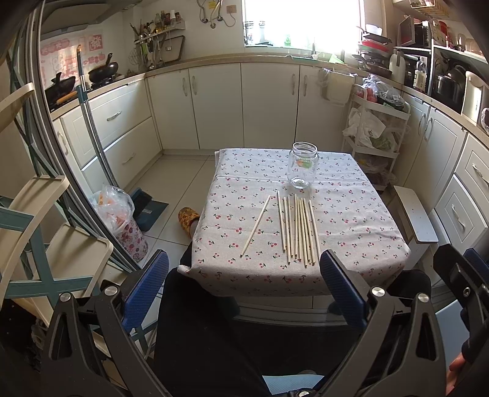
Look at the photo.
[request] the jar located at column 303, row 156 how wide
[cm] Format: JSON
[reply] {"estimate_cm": 7.9}
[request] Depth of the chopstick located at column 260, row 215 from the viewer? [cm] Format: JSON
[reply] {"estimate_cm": 44.6}
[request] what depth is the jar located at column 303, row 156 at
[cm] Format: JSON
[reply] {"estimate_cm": 46.0}
